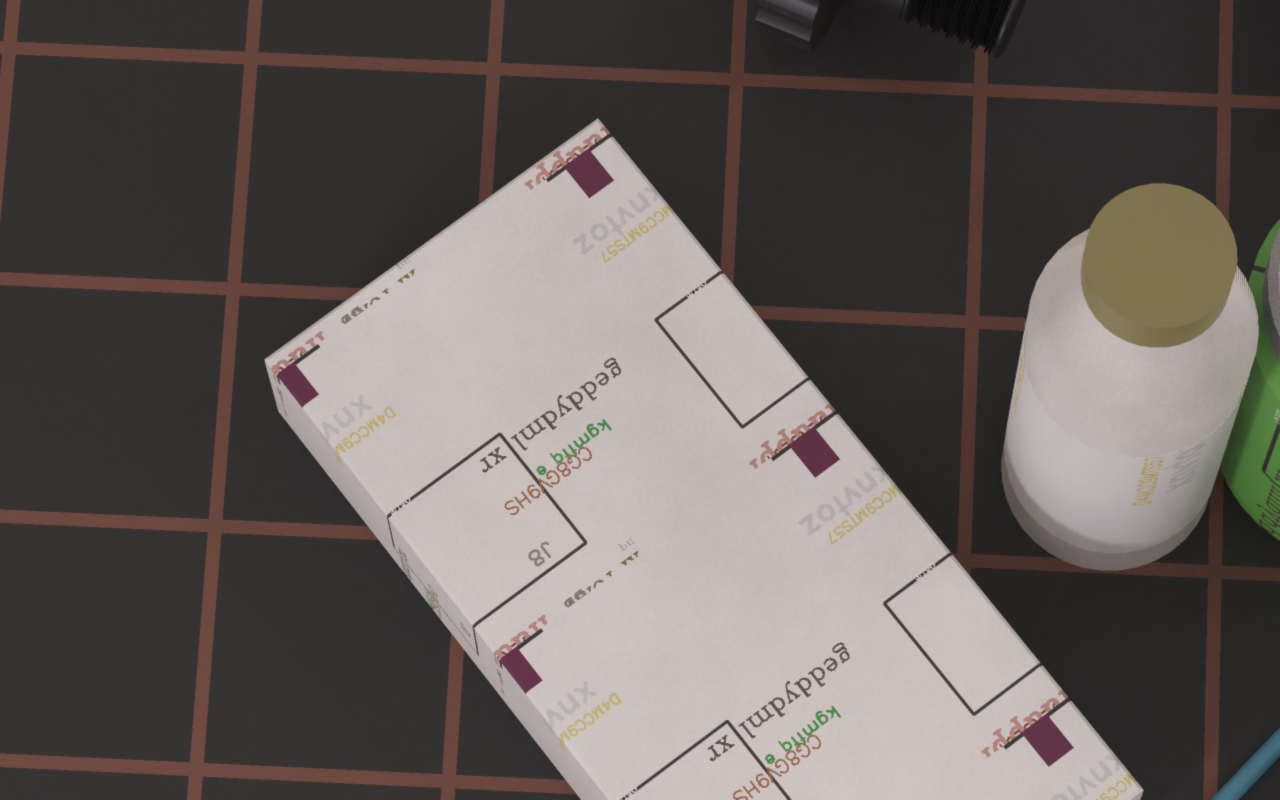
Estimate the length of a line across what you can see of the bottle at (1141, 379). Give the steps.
Real size ≈ 4.7 cm
Edge pixels: (1022, 341), (1237, 410)
Size in the image = sqrt((1237 - 1022)^2 + (410 - 341)^2) = 226 px
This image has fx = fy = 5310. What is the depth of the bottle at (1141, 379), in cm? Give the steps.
Depth = focal length * real size / size in the image = 5310 * 4.7 / 226 = 110.4 cm
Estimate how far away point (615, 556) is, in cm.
114.3
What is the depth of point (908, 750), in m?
1.129
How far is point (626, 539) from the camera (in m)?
1.144
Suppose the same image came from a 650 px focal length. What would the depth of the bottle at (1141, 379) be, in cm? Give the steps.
Depth = focal length * real size / size in the image = 650 * 4.7 / 226 = 13.5 cm
